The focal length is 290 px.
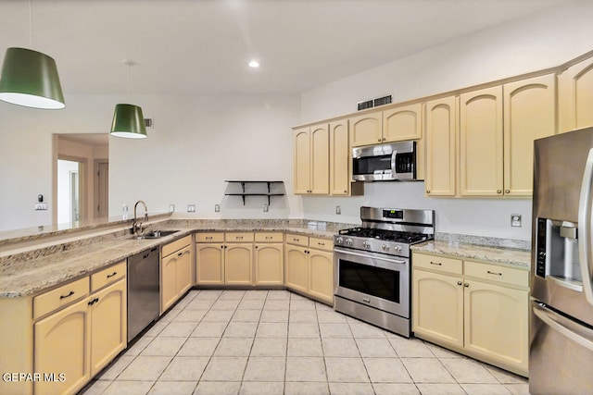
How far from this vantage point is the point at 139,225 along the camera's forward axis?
11.5 feet

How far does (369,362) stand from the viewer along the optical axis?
92.8 inches

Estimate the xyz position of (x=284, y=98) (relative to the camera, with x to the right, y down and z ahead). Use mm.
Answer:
(-181, -1546, 4531)

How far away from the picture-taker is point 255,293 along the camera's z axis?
13.0ft

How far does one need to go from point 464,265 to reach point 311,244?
176 cm

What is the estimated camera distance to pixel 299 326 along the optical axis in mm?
2994

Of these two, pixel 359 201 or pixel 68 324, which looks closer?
pixel 68 324

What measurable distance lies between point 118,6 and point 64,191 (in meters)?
6.11

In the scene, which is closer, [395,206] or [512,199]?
[512,199]

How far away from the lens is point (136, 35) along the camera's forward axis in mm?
2824

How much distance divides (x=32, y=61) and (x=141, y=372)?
7.57 feet

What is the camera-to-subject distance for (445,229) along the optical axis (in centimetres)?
304

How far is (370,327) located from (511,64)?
2.83 m

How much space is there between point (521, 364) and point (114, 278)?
10.3ft

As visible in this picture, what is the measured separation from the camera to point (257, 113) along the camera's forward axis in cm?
455

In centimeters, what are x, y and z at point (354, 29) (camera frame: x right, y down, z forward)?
(55, -159, 275)

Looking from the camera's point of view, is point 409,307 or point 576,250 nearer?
point 576,250

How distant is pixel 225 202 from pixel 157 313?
6.35 ft

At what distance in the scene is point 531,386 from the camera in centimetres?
191

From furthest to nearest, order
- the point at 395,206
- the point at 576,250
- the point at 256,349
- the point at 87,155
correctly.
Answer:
1. the point at 87,155
2. the point at 395,206
3. the point at 256,349
4. the point at 576,250

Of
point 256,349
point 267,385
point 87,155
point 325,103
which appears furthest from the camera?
point 87,155

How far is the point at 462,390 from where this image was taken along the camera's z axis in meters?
2.01

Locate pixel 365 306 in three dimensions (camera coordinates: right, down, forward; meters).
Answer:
(0.73, 1.15, 3.06)
